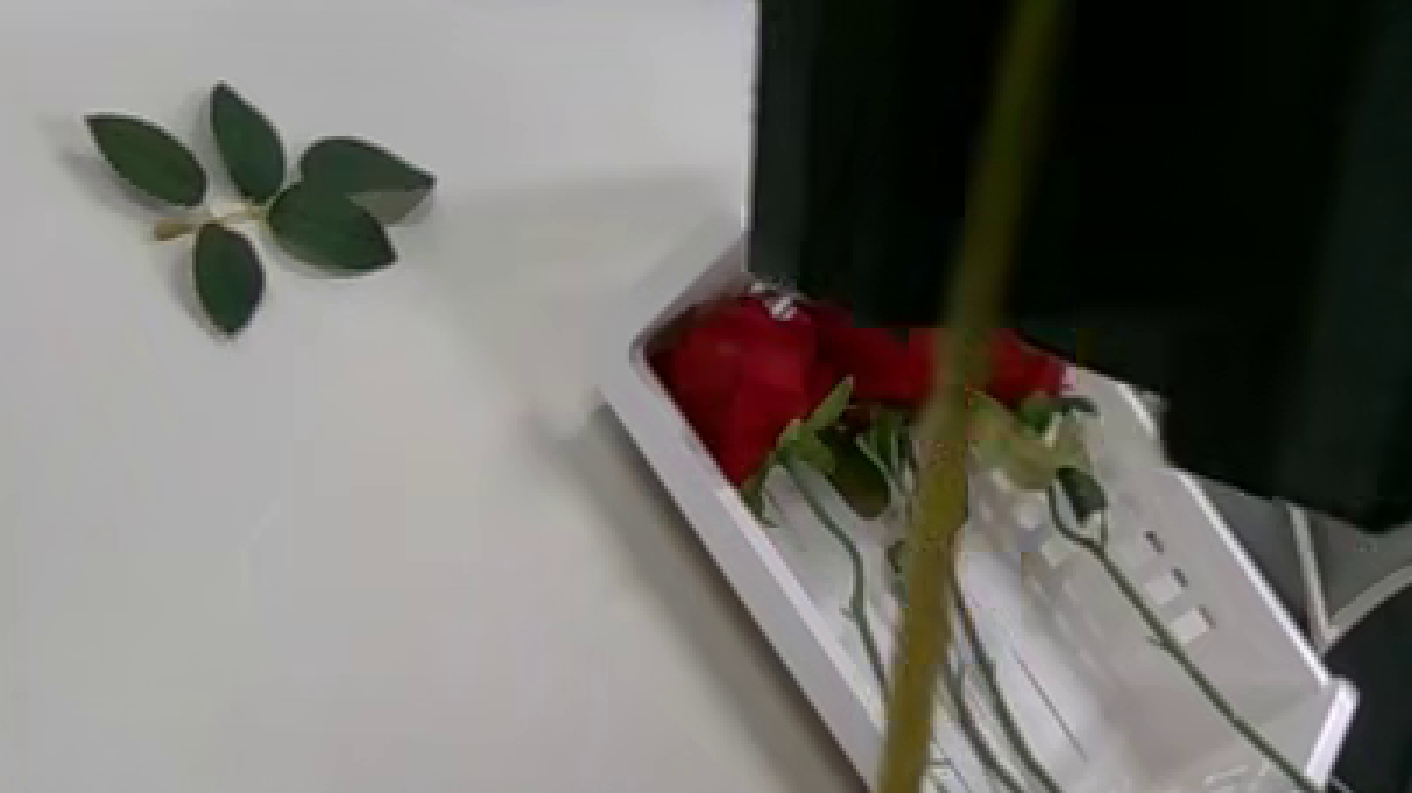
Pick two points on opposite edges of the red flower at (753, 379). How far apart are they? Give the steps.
Actual size ~ 6.6 cm
Endpoints: (690, 316), (796, 422)
Size in the image = sqrt((796 - 690)**2 + (422 - 316)**2) = 150 px
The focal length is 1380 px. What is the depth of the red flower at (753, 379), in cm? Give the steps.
Distance = focal length * actual size / size in the image = 1380 * 6.6 / 150 = 60.7 cm
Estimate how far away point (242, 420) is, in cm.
48.2
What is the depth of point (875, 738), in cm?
57.3
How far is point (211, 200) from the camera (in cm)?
51.9
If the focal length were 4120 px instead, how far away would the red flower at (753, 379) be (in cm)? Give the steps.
Distance = focal length * actual size / size in the image = 4120 * 6.6 / 150 = 181.3 cm
